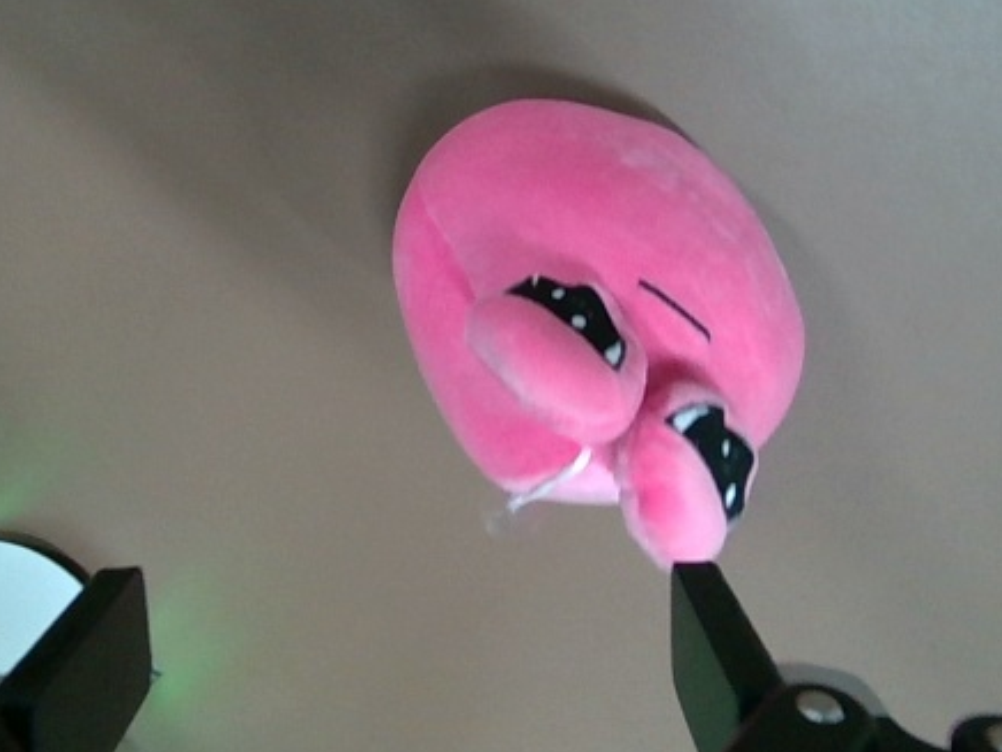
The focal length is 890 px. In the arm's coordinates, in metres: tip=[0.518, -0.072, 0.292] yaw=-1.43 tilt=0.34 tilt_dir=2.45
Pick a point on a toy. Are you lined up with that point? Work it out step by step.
Toy: pixel (598, 304)
Going straight down, the gripper lands at: (526, 328)
Offset right in the picture ≈ 0.019 m
Offset up in the picture ≈ -0.004 m
Picture right, in the arm's axes = (cos(yaw), sin(yaw)) = (cos(-1.43), sin(-1.43)) = (0.140, -0.990)
Picture up, in the arm's axes = (-sin(yaw), cos(yaw)) = (0.990, 0.140)
Move = offset right × picture right + offset up × picture up = 0.019 × (0.140, -0.990) + (-0.004) × (0.990, 0.140) = (-0.001, -0.019) m
New position = tip + move = (0.518, -0.072) + (-0.001, -0.019) = (0.517, -0.091) m
Distance to move = √((-0.001)² + (-0.019)²) = 0.019 m
Lined up (within 0.02 m)? 0.019 < 0.02, so yes
